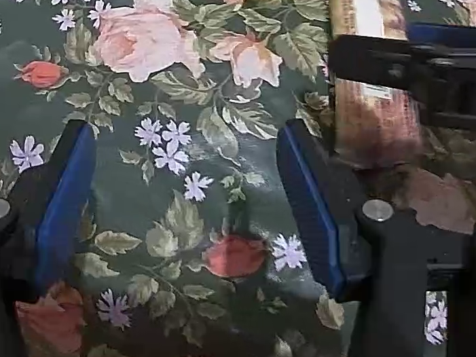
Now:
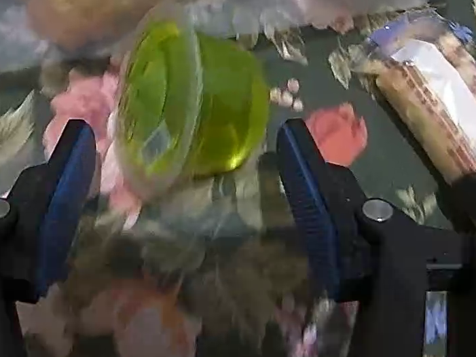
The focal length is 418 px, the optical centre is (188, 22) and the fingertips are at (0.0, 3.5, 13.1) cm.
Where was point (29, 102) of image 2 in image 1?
out of view
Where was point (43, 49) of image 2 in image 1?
out of view
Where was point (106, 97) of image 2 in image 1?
out of view
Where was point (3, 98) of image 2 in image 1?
out of view
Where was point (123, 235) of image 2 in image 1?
[234, 12]
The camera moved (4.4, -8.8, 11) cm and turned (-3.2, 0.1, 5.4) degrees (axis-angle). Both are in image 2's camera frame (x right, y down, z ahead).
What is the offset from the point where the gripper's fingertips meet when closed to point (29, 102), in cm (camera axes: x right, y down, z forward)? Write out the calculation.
Match in image 1: out of view, so can't triangulate
Estimated depth: about 14.6 cm
Right of the camera: about -5.9 cm
Down from the camera: about 3.0 cm
From the fingertips = (right, down, depth) - fingertips = (-5.9, 3.0, 14.6) - (0.0, 3.5, 13.1) = (-5.9, -0.5, 1.5) cm
Between the fingers? no
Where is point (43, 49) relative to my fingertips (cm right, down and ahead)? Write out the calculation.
Match in image 1: out of view, so can't triangulate
Estimated depth: about 14.3 cm
Right of the camera: about -5.2 cm
Down from the camera: about 1.0 cm
From the fingertips = (right, down, depth) - fingertips = (-5.2, 1.0, 14.3) - (0.0, 3.5, 13.1) = (-5.2, -2.5, 1.2) cm
Between the fingers? no
